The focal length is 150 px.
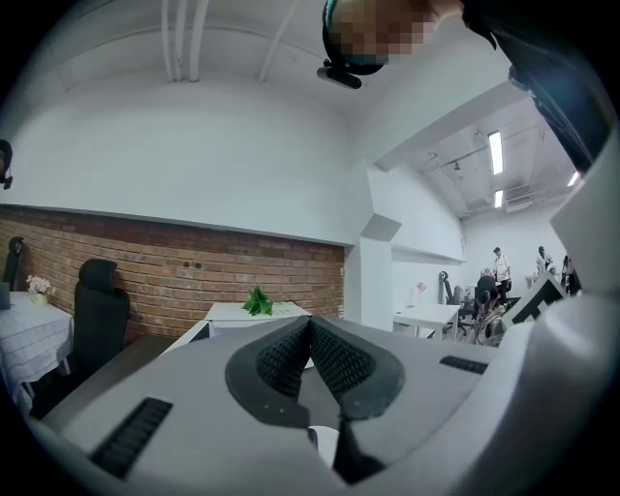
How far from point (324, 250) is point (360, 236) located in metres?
0.312

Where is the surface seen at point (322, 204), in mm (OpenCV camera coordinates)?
(87, -313, 1070)

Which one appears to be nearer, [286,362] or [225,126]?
[286,362]

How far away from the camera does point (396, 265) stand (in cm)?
165.5

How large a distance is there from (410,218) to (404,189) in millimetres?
483

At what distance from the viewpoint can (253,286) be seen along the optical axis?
875 millimetres

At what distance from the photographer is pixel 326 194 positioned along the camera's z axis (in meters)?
1.112

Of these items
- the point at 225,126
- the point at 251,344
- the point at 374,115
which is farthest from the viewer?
the point at 374,115

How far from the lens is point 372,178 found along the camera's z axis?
3.576 feet

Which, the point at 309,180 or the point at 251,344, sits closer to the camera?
the point at 251,344

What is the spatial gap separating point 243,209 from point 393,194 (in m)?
1.261

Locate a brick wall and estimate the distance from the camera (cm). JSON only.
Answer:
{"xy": [194, 272], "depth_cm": 72.1}

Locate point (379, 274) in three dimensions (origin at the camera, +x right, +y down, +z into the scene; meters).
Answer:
(0.575, 0.236, 1.148)

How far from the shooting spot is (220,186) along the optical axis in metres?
0.746

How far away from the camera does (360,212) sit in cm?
111.1

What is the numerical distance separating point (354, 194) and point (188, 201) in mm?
1194

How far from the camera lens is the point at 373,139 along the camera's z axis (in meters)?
1.177

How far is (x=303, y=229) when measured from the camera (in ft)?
3.149

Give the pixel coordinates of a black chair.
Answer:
[97, 309]
